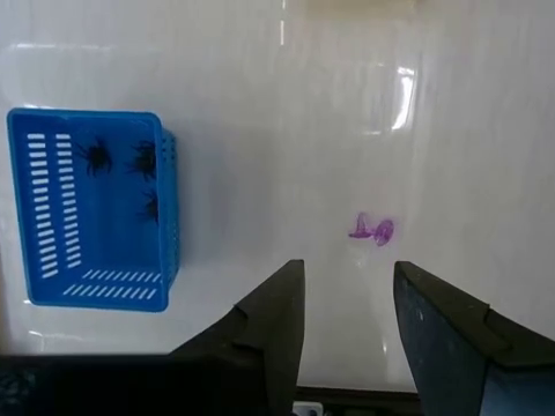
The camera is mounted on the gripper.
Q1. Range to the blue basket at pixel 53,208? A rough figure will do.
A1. Approx. 33 centimetres

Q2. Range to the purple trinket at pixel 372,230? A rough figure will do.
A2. Approx. 32 centimetres

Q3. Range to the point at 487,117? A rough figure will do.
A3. Approx. 29 centimetres

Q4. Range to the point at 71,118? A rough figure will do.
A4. Approx. 29 centimetres

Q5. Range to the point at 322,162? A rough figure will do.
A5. Approx. 32 centimetres

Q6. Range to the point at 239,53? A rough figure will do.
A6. Approx. 31 centimetres

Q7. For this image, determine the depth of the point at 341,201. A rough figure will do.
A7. Approx. 32 centimetres

